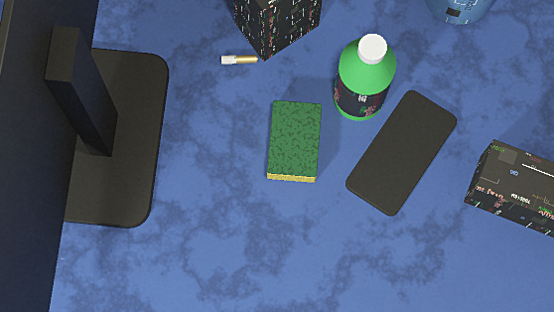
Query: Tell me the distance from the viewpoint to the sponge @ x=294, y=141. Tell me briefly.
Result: It's 118.7 cm away.
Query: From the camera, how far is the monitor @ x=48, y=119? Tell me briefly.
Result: It's about 97.9 cm away.
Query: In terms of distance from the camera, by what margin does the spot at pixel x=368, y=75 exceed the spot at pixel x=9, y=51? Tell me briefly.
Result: Looks like 28.0 cm.
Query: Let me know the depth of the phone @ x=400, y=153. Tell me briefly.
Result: I'd say 121.1 cm.
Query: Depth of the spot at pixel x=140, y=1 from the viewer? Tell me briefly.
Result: That's 126.7 cm.
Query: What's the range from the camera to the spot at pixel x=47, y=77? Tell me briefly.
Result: That's 94.3 cm.
